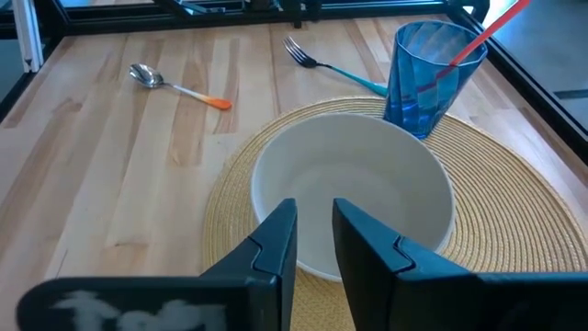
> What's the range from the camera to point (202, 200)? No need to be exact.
Roughly 32 centimetres from the viewpoint.
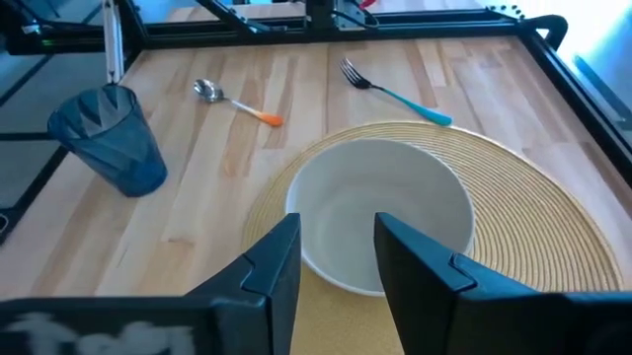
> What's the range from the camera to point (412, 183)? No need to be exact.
Roughly 35 centimetres from the viewpoint.
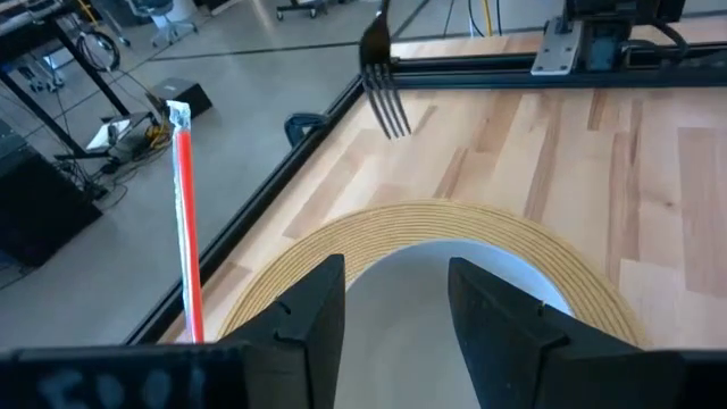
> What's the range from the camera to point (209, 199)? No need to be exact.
Roughly 209 centimetres from the viewpoint.
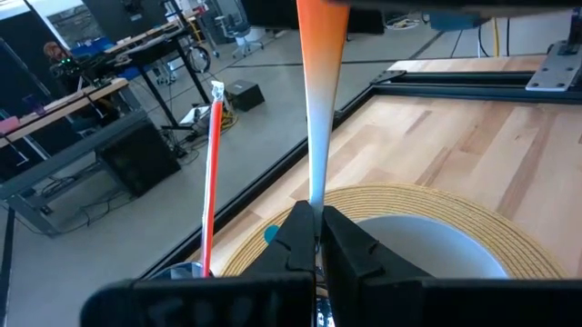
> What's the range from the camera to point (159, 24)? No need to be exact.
Roughly 300 centimetres from the viewpoint.
